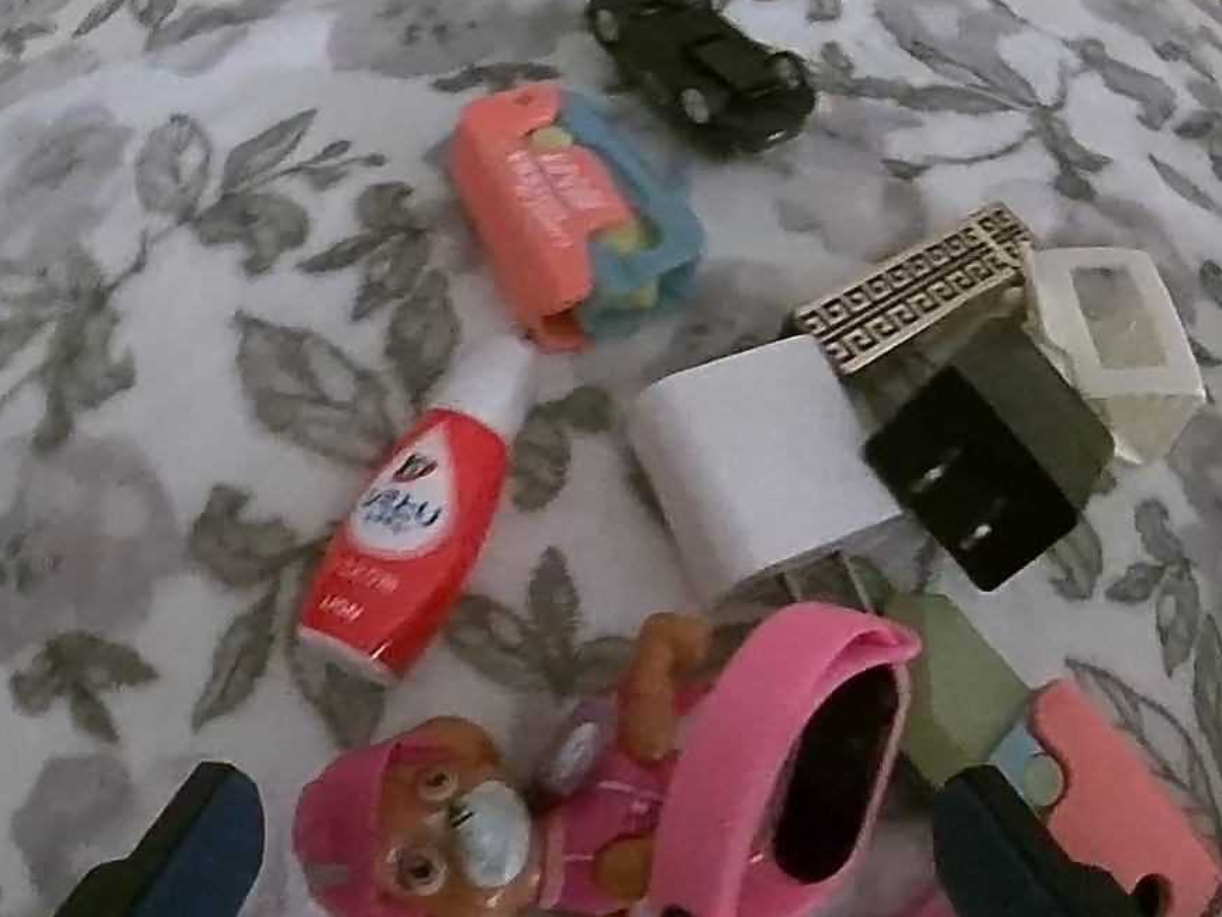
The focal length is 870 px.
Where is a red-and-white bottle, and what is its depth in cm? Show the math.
Pixel: (387, 579)
Opposite edges: (373, 472), (486, 534)
Span in pixels = √((486 - 373)² + (534 - 472)²) = 129 px
Actual span ≈ 2.5 cm
Distance = focal length · actual span / span in pixels = 870 · 2.5 / 129 = 16.9 cm
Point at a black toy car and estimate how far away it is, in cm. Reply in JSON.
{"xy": [732, 90], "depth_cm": 19.7}
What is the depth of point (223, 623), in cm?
16.8
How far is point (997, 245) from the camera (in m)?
0.195
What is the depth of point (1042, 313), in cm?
17.1
